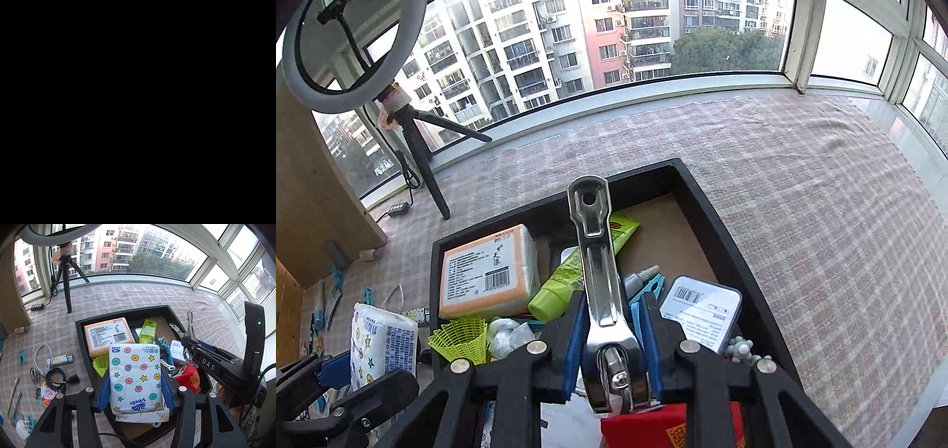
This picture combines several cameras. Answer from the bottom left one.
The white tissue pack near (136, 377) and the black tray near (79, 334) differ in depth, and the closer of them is the white tissue pack.
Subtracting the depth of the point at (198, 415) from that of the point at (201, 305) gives 35.8 centimetres.
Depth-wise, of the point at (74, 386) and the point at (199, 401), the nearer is the point at (199, 401).
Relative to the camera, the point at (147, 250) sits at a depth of 32.0 centimetres.
